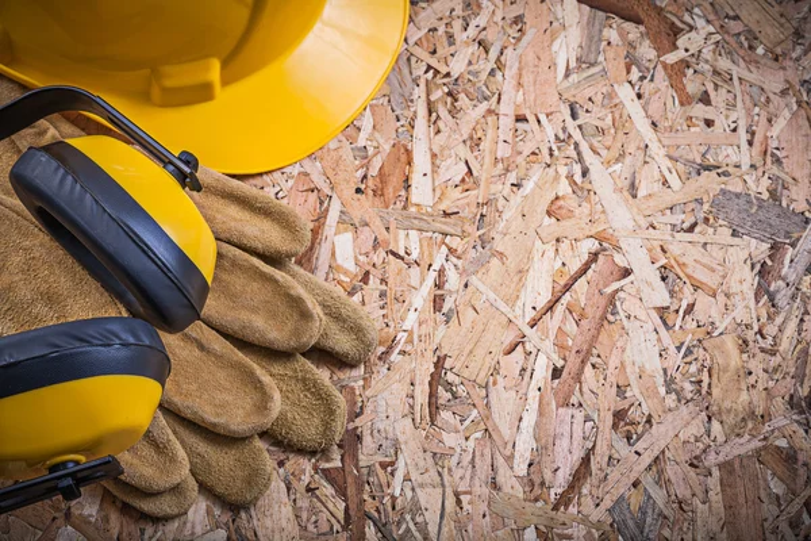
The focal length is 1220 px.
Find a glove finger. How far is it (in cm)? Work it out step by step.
Position in the image: (218, 384)
Endpoints: (161, 337), (266, 426)
Span in pixels = √((266 - 161)² + (426 - 337)²) = 138 px
Actual span ≈ 6.6 cm
Depth = focal length · actual span / span in pixels = 1220 · 6.6 / 138 = 58.3 cm
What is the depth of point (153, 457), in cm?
56.8
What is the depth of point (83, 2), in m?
0.566
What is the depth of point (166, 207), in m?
0.499
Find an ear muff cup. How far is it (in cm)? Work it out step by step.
Position in the image: (110, 236)
Endpoints: (25, 152), (196, 319)
Span in pixels = √((196 - 25)² + (319 - 152)²) = 239 px
Actual span ≈ 9.4 cm
Depth = focal length · actual span / span in pixels = 1220 · 9.4 / 239 = 48.0 cm
